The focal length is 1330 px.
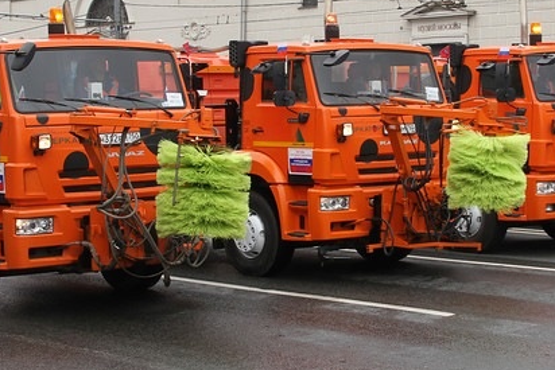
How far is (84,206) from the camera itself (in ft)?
38.6

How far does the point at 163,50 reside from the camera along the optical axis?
1269 centimetres

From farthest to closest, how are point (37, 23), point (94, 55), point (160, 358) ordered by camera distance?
point (37, 23), point (94, 55), point (160, 358)

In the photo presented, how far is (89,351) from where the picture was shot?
10.2 m

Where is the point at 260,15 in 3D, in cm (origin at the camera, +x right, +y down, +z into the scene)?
(-61, -627, 4917)

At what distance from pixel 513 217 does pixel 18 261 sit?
23.4 ft

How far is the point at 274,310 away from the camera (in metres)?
12.0

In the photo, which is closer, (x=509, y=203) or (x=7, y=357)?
(x=7, y=357)

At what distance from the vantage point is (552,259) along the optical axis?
51.7 ft

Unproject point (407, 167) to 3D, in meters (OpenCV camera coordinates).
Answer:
(1.39, -0.19, 14.13)

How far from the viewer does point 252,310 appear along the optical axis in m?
12.1

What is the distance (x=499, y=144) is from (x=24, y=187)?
4858mm

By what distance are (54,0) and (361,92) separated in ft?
149

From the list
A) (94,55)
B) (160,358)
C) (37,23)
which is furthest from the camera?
(37,23)

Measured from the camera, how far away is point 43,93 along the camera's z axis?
1190 centimetres

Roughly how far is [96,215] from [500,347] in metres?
3.85

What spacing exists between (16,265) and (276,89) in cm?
420

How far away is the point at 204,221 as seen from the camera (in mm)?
11259

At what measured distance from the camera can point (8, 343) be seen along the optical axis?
34.9ft

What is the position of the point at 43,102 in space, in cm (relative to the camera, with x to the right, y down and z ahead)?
(-205, -72, 1184)

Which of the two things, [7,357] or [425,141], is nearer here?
[7,357]

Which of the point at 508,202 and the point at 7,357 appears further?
the point at 508,202

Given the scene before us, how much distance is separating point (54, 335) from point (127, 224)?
1.30m
